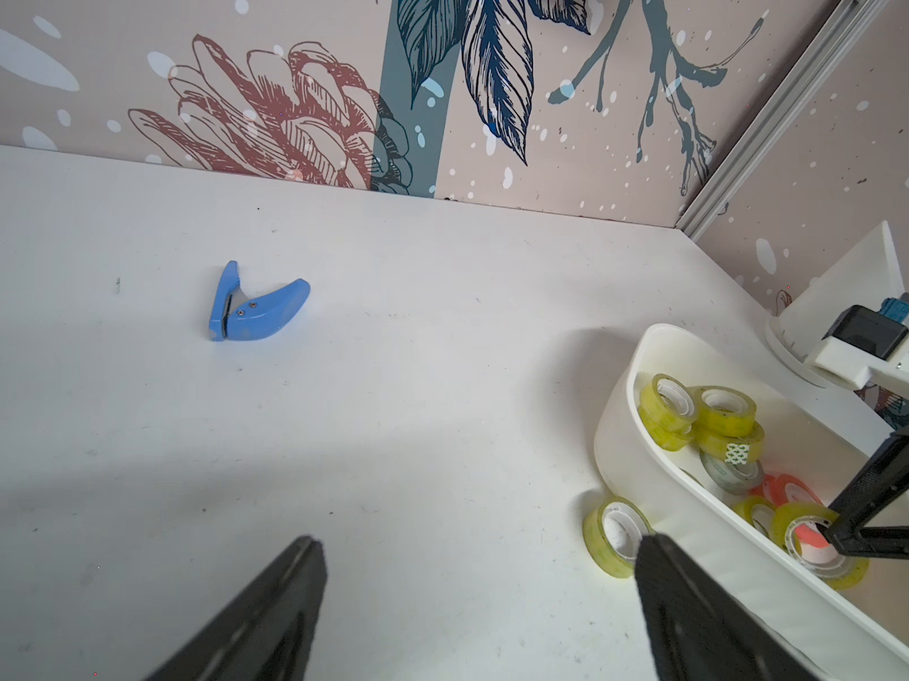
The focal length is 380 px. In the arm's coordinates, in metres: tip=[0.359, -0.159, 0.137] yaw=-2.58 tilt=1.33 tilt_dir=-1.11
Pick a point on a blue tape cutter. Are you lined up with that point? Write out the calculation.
Blue tape cutter: pixel (251, 307)
Spot straight below the gripper: (386, 658)
Offset right in the picture ≈ -0.122 m
Offset up in the picture ≈ 0.157 m
Picture right, in the arm's axes = (cos(yaw), sin(yaw)) = (cos(-2.58), sin(-2.58)) = (-0.846, -0.533)
Picture up, in the arm's axes = (-sin(yaw), cos(yaw)) = (0.533, -0.846)
Move = offset right · picture right + offset up · picture up = -0.122 · (-0.846, -0.533) + 0.157 · (0.533, -0.846) = (0.187, -0.068) m
Goal = tip + move = (0.359, -0.159) + (0.187, -0.068) = (0.546, -0.227) m
Distance to move = √(0.187² + (-0.068)²) = 0.199 m
Lined up (within 0.02 m)? 0.199 ≥ 0.02, so no
